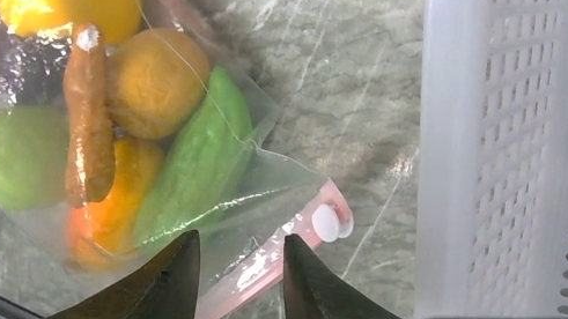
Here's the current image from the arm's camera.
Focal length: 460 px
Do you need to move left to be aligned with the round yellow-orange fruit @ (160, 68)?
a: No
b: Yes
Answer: b
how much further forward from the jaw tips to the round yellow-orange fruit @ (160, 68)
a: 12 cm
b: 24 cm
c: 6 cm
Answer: a
